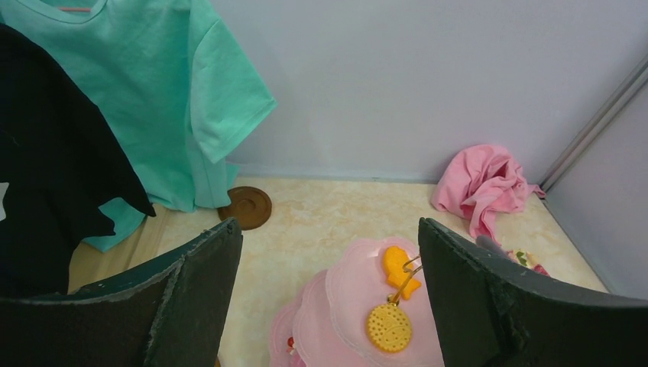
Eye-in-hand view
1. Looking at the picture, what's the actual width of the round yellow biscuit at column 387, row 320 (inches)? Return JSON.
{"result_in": 1.8}
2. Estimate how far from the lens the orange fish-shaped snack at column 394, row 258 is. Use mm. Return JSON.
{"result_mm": 385}
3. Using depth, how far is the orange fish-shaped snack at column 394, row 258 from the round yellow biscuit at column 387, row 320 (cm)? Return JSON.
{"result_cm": 7.3}
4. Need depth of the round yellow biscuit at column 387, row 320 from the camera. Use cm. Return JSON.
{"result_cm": 34.0}
